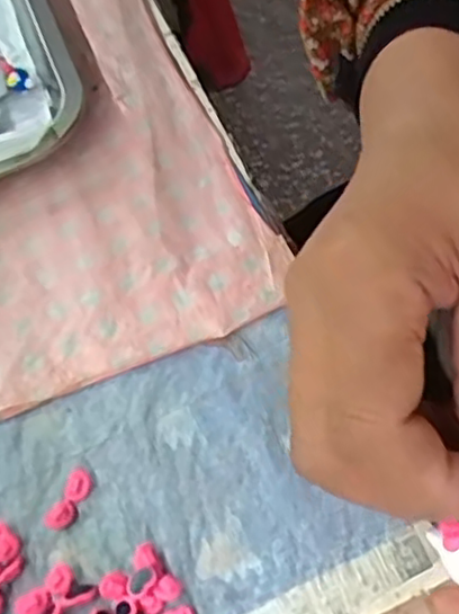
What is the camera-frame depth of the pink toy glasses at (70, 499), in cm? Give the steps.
Edge pixels: (88, 470), (52, 530)
Physical span across the view ≈ 2.8 cm
Span in the image = √((88 − 52)² + (530 − 470)²) = 70 px
Focal length ≈ 750 px
Depth = focal length × physical span / span in the image = 750 × 2.8 / 70 = 30.0 cm
